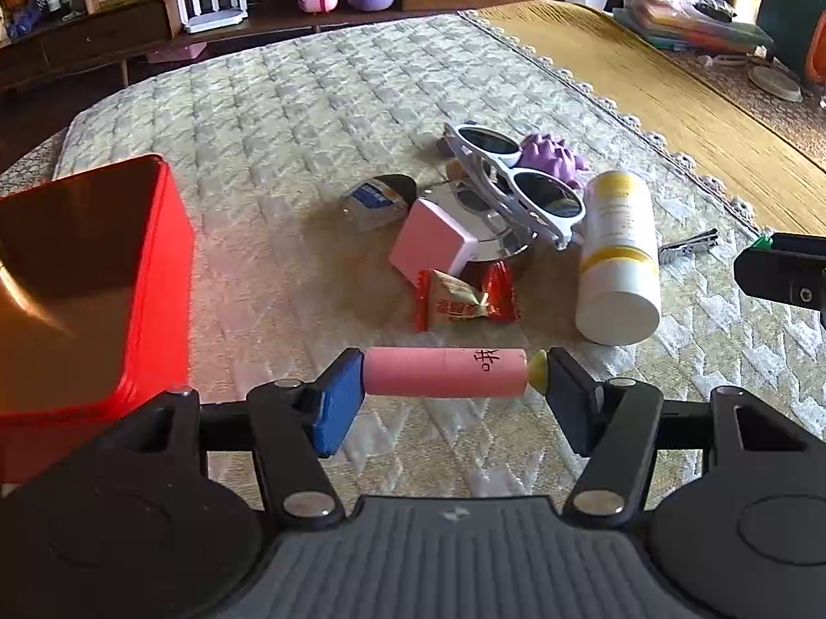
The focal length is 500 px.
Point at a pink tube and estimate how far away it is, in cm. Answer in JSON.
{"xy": [395, 371], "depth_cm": 14.2}
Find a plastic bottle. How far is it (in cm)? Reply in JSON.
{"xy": [619, 291], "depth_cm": 22.4}
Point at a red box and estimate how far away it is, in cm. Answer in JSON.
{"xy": [62, 288], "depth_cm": 25.7}
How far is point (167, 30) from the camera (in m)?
1.414
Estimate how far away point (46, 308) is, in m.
0.246
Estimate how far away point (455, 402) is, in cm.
22.7
